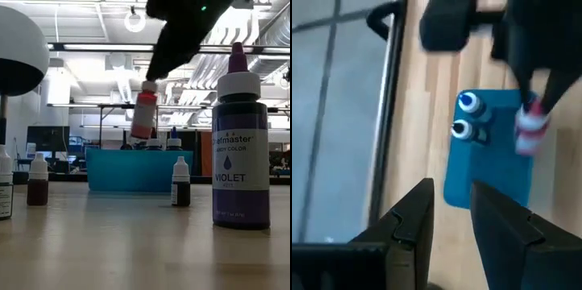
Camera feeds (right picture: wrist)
Question: How far away does the tub at pixel <491, 162> sit from the point where this was shot, in millimetres? Answer in JSON.
Answer: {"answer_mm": 436}

Question: For the tub at pixel <491, 162>, what's the left/right correction for the gripper, in millimetres? Answer in JSON. Use signs: + is right.
Answer: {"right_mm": 87}

